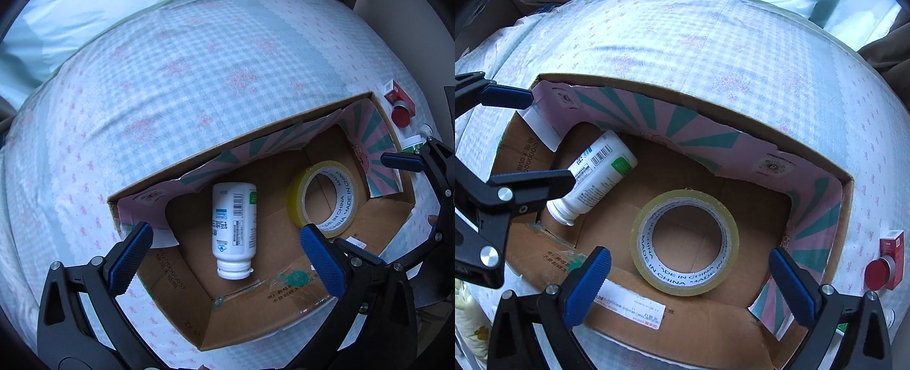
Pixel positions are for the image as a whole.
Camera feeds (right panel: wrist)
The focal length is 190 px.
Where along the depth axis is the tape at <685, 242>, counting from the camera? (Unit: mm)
190 millimeters.

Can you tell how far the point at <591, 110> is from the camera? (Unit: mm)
173 millimeters.

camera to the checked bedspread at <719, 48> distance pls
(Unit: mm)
238 millimeters.

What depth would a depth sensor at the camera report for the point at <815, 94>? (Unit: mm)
218 millimeters.

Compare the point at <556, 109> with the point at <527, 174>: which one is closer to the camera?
The point at <527, 174>.

